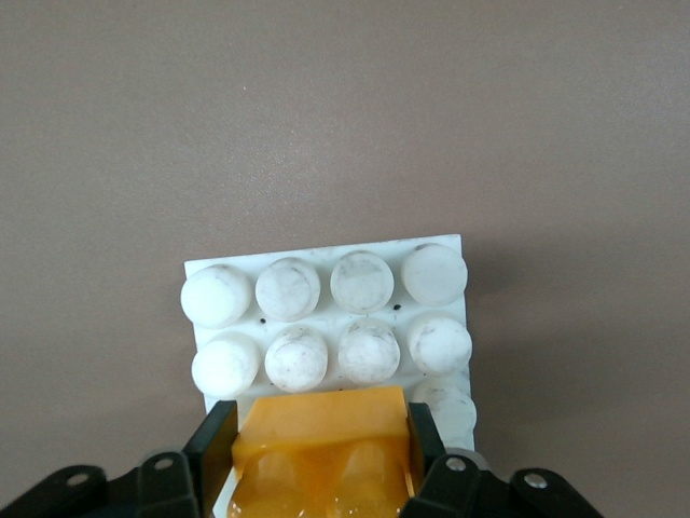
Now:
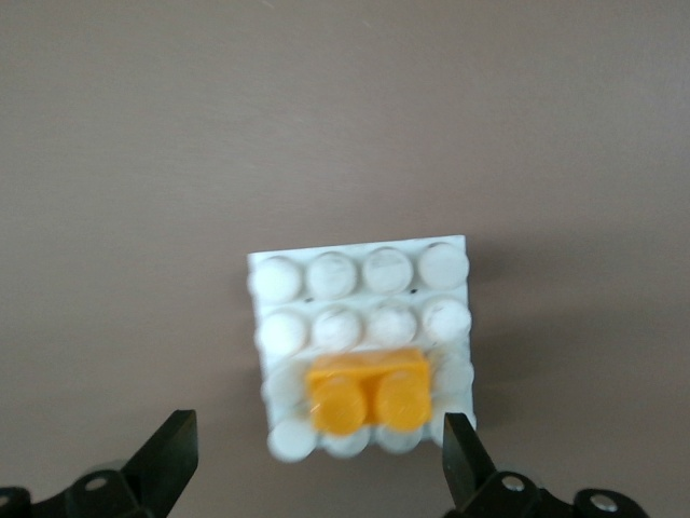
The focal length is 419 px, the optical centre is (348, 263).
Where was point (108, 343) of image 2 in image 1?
[0, 382]
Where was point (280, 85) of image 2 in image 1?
[220, 43]
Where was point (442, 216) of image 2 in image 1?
[431, 210]
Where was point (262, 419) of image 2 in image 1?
hidden
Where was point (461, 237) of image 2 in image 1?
[457, 237]
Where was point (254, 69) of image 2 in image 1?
[185, 22]
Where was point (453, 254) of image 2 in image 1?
[446, 258]
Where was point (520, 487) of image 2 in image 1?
on the gripper
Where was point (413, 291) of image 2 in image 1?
[396, 308]
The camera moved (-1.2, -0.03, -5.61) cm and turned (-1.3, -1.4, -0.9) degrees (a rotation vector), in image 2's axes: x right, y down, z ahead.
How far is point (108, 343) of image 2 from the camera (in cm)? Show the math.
Same point in image 1: (0, 382)
Lens distortion: small
Without the rotation = (0, 382) rotated by (1.3, 1.4, 0.9) degrees = (17, 364)
Parallax in x = 17 − 108 = -91 px
Pixels from centre = 17 − 348 = -331 px
Depth = (focal length × move right − pixels from centre × move ahead) / parallax = (419 × (-1.2) − (-331) × (-5.61)) / (-91) = (-502.8 − 1856.91) / (-91) = -2359.71 / (-91) = 25.9 cm
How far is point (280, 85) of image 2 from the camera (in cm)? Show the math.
Same point in image 1: (220, 43)
Lens distortion: small
Without the rotation = (220, 43) rotated by (1.3, 1.4, 0.9) degrees = (233, 30)
Parallax in y = 30 − 85 = -55 px
Pixels from centre = 30 − 263 = -233 px
Depth = (focal length × move down − pixels from centre × move ahead) / parallax = (419 × (-0.03) − (-233) × (-5.61)) / (-55) = (-12.57 − 1307.13) / (-55) = -1319.7 / (-55) = 24.0 cm
